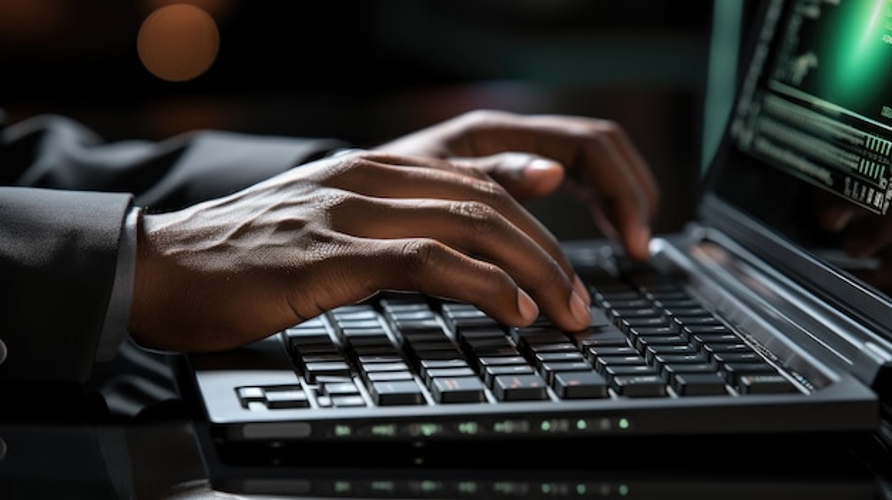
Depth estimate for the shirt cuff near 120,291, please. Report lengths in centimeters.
The shirt cuff near 120,291 sits about 81.2 cm away.
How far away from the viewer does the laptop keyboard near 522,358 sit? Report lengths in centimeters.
Close to 78.6 cm.
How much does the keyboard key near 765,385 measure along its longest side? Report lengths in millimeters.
I'd put the keyboard key near 765,385 at 22 mm.
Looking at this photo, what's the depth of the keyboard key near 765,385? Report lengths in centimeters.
Looks like 75.0 cm.
